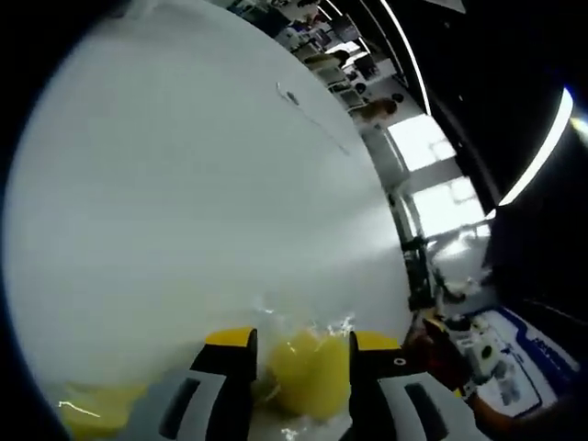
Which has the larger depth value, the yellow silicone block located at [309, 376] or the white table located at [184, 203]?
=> the yellow silicone block
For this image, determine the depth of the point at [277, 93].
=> about 11.5 inches
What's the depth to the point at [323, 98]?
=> about 23.2 inches
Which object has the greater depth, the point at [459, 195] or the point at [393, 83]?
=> the point at [393, 83]
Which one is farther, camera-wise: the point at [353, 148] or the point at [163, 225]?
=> the point at [353, 148]
